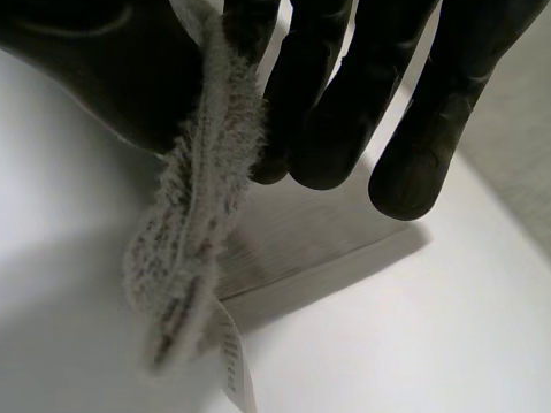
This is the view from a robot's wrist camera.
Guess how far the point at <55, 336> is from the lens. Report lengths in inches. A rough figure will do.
Around 7 inches
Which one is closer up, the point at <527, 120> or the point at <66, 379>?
The point at <66, 379>
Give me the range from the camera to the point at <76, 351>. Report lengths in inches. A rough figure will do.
Around 7 inches
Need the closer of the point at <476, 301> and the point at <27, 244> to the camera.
The point at <27, 244>
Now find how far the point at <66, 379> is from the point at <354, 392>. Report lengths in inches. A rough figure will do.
Around 6 inches
